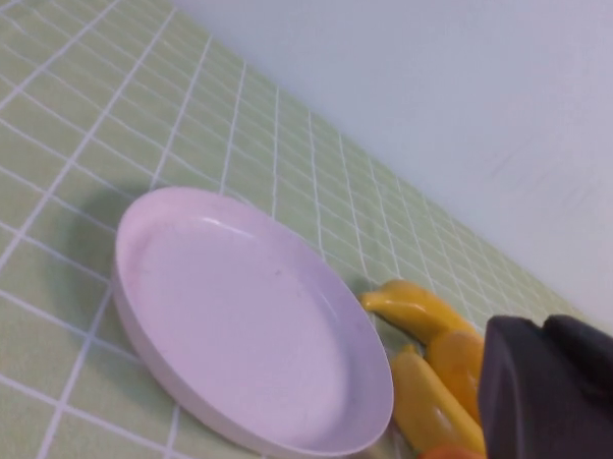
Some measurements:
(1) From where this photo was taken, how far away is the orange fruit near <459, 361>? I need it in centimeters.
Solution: 41.1cm
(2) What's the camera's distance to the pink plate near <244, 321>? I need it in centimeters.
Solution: 34.6cm
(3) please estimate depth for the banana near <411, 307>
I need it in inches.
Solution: 18.5in
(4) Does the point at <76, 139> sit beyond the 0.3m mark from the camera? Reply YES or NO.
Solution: YES
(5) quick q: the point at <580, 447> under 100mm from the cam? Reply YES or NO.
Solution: YES
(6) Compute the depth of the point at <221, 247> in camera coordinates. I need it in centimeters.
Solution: 38.4cm
